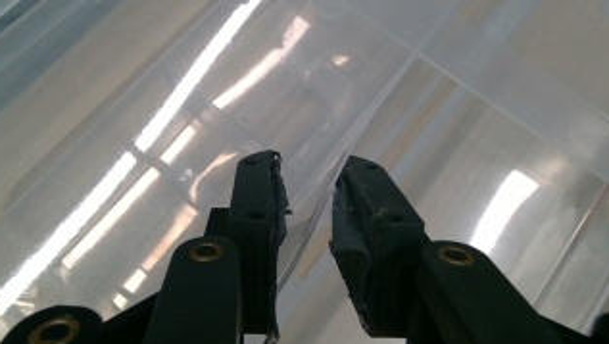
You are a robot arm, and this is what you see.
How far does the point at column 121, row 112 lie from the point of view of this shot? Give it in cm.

It's about 27.9 cm away.

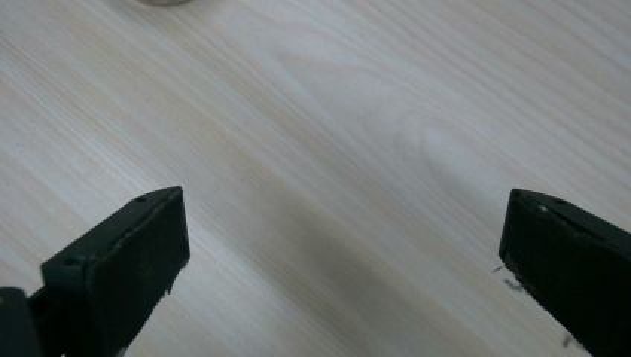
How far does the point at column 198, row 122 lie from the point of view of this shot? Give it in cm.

It's about 17.3 cm away.

